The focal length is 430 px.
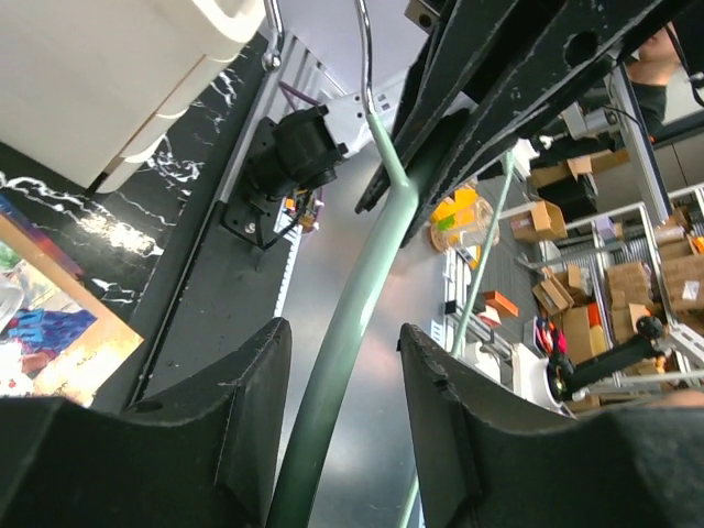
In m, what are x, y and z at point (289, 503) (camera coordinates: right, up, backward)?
(-0.015, -0.054, -0.098)

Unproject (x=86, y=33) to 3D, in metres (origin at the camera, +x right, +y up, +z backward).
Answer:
(-0.175, 0.154, -0.278)

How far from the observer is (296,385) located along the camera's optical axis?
545 millimetres

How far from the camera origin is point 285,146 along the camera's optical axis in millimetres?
495

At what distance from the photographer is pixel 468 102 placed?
5.51 inches

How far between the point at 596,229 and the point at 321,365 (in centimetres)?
495.7

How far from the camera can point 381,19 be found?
69.0 cm

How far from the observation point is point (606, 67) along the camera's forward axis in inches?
5.09

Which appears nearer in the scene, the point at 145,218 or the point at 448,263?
the point at 145,218

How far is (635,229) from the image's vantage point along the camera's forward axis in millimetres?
4076

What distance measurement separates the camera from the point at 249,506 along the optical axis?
7.9cm

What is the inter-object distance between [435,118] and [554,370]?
0.952 metres

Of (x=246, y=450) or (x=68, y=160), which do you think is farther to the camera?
(x=68, y=160)

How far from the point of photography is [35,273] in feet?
1.056

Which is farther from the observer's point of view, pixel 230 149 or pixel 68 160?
pixel 230 149

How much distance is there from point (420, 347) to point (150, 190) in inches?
17.63

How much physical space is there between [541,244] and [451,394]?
16.411ft
